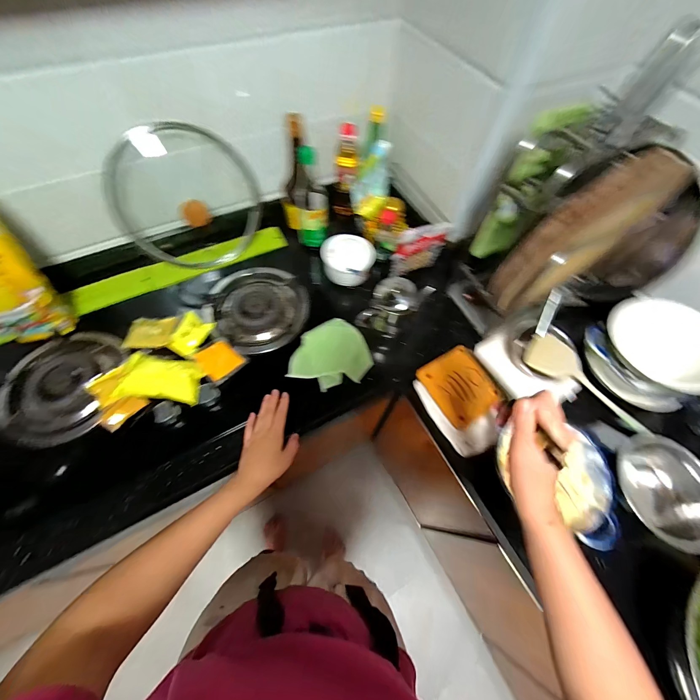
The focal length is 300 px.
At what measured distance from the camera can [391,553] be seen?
1.151 m

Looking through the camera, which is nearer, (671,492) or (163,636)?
(671,492)

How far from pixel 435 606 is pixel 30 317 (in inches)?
55.42

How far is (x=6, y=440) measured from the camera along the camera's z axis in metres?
0.550

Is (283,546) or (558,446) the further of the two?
(283,546)

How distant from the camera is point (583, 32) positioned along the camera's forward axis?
0.578 meters

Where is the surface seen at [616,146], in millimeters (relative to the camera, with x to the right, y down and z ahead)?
(374, -286, 427)

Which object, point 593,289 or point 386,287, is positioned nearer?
point 386,287

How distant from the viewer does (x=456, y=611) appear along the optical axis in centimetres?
102.5

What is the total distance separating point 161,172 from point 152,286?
0.831 ft

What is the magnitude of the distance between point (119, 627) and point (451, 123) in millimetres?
881

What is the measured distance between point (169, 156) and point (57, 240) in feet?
0.985

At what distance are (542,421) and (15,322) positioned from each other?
2.954ft

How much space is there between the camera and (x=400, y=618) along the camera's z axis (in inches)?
42.41

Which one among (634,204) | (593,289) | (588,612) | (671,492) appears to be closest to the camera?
(588,612)

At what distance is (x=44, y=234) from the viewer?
0.618 m

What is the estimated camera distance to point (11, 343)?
655 millimetres

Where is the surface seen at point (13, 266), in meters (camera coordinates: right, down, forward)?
(-0.601, -0.150, 0.544)

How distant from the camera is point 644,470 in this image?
1.915 ft

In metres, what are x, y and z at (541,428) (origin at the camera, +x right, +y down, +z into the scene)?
(0.197, 0.081, 0.313)

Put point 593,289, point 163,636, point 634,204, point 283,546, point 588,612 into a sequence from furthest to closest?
point 283,546
point 163,636
point 593,289
point 634,204
point 588,612

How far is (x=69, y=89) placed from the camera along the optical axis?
2.634 feet

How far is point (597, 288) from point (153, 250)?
41.48 inches
